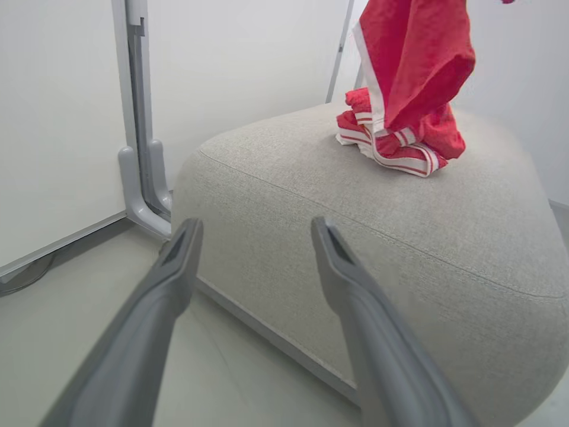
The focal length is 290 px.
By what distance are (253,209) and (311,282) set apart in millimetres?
121

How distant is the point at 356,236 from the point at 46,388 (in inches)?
20.76

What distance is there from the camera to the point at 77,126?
0.520 meters

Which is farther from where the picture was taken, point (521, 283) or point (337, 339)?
point (337, 339)

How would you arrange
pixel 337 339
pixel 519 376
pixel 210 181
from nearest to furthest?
pixel 519 376
pixel 337 339
pixel 210 181

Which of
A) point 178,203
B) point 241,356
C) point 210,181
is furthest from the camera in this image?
point 241,356

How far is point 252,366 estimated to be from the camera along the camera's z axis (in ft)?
1.710

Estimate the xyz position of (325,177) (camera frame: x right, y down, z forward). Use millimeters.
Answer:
(55, -47, 382)

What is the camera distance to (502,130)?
82.3cm

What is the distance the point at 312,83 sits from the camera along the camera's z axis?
4.248 feet

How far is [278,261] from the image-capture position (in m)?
0.385

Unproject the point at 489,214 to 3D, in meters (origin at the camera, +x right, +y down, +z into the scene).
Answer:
(0.243, 0.001, 0.352)

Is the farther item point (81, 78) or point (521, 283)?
point (81, 78)

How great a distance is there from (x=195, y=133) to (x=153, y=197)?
8.64 inches

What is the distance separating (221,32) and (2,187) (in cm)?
60.6

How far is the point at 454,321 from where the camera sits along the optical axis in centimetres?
29.3

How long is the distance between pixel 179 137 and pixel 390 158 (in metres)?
0.585

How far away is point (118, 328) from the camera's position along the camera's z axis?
0.063 metres

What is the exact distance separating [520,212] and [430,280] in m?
0.181

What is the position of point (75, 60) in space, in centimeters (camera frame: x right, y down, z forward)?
(-36.9, -27.1, 47.1)

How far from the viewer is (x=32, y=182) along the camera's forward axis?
0.489 metres

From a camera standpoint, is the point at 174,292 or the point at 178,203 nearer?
the point at 174,292

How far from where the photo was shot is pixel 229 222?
414 mm
